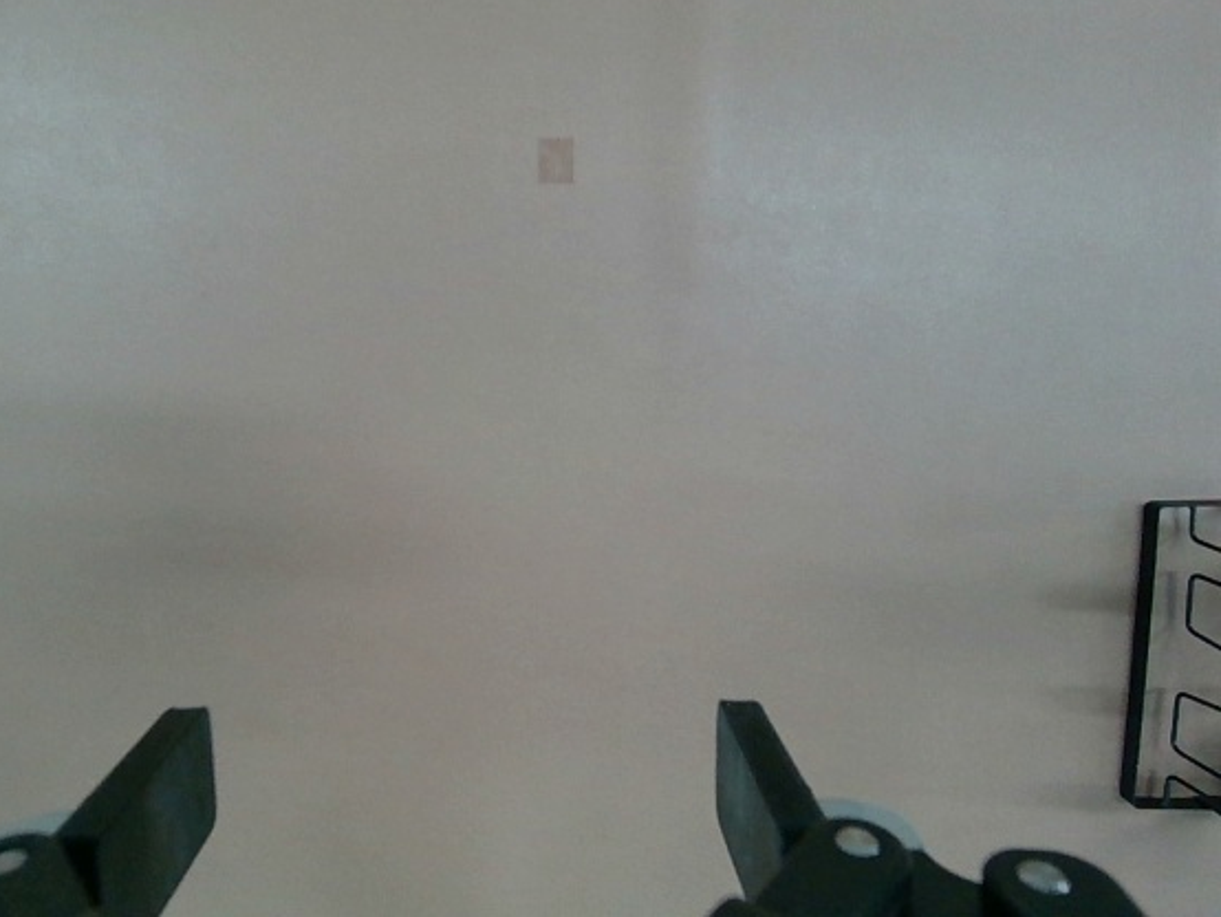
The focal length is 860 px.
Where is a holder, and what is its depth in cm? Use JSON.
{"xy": [1178, 655], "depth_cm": 61.0}
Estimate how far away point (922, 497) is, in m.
0.596
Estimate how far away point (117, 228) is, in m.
0.568
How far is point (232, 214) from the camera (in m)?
0.568
